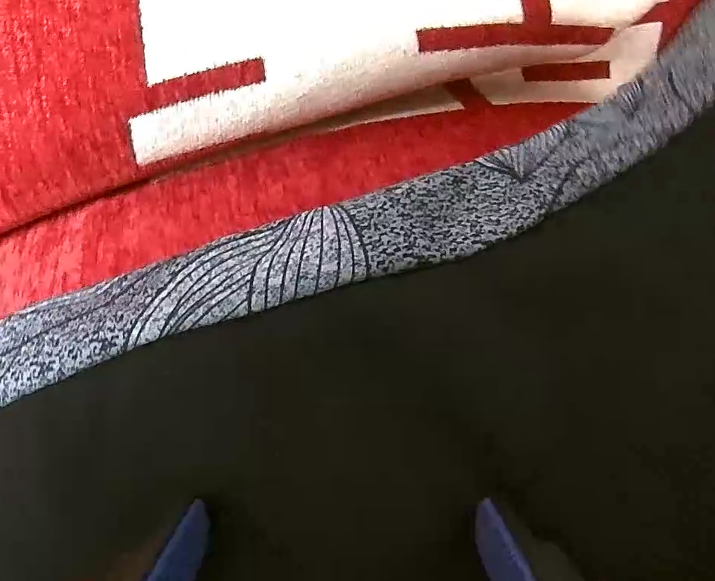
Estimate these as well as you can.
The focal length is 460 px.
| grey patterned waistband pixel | [310, 250] |
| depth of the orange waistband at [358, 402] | Not found. |
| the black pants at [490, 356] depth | 12.8 centimeters. |
